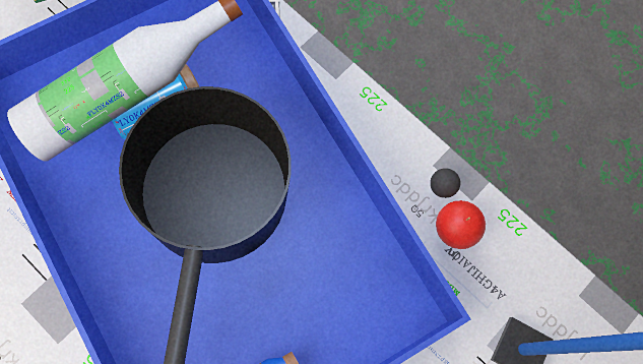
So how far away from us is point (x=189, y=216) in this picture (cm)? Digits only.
84.3
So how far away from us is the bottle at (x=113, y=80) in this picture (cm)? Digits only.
74.6
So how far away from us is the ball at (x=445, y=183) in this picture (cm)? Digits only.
84.7
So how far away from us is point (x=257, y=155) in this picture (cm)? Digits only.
87.3
